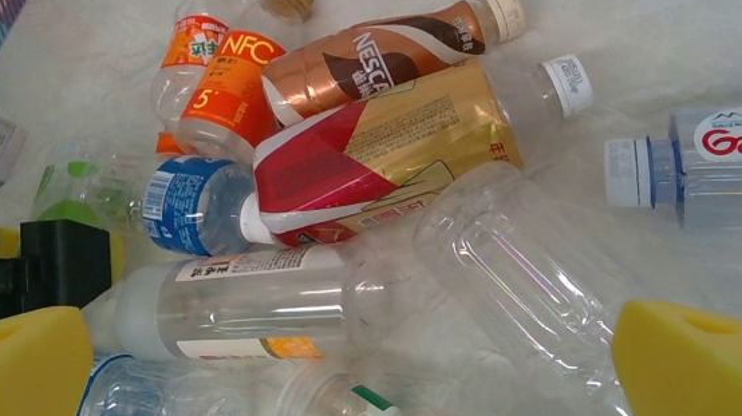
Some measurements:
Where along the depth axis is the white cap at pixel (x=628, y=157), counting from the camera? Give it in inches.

9.2 in

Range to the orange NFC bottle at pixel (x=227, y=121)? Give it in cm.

34.1 cm

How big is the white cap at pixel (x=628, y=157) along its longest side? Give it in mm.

31 mm

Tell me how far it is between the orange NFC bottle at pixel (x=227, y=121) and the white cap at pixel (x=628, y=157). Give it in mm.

230 mm

